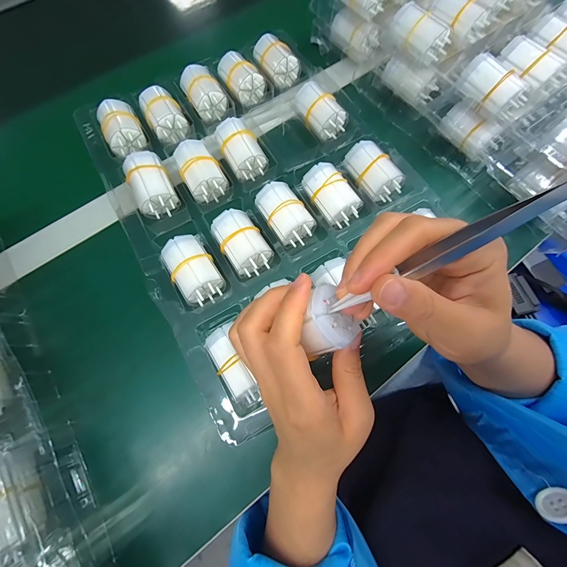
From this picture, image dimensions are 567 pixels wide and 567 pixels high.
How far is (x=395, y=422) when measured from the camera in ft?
1.055

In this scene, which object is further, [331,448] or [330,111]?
[330,111]

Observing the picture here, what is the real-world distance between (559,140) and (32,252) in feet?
1.733

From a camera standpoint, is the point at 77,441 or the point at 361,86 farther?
the point at 361,86

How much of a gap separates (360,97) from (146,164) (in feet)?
0.895

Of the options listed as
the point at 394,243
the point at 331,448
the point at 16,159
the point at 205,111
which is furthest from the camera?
the point at 16,159

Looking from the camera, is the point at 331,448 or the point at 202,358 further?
the point at 202,358

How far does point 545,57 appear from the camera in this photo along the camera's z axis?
275 millimetres

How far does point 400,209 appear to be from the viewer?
0.284 metres

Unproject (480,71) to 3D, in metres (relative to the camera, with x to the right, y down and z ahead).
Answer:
(0.190, -0.204, 0.279)

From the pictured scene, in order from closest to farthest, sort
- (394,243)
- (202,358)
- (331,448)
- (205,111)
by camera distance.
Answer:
(394,243) → (331,448) → (202,358) → (205,111)

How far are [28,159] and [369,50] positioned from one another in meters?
1.377

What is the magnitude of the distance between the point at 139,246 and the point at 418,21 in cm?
36.2

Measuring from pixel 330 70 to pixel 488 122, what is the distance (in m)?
0.207

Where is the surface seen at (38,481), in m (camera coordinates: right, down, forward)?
(-0.173, 0.140, 0.204)

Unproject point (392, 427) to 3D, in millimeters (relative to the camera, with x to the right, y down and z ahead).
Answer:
(120, 159, 319)

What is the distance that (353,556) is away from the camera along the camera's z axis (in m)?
0.197

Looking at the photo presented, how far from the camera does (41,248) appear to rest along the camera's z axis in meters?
0.319

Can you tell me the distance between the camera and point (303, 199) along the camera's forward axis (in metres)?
0.289

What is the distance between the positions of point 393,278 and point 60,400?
0.939ft

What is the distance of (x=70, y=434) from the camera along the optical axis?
23.7 centimetres

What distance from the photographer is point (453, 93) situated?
0.301 metres

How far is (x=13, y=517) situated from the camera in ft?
0.582
